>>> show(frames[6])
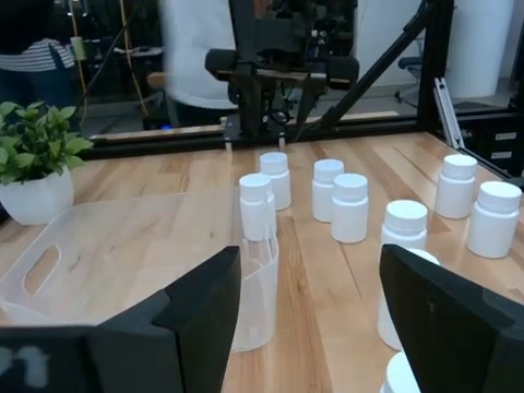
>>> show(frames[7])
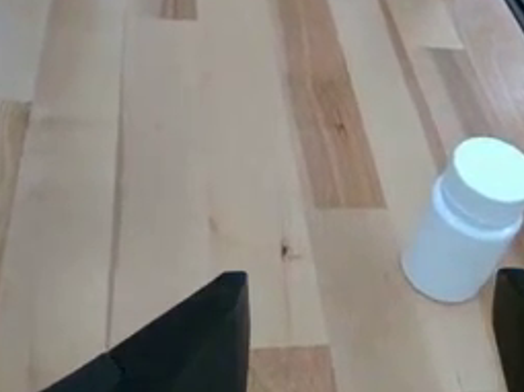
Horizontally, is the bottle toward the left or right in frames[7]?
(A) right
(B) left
A
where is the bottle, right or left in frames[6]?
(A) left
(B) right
B
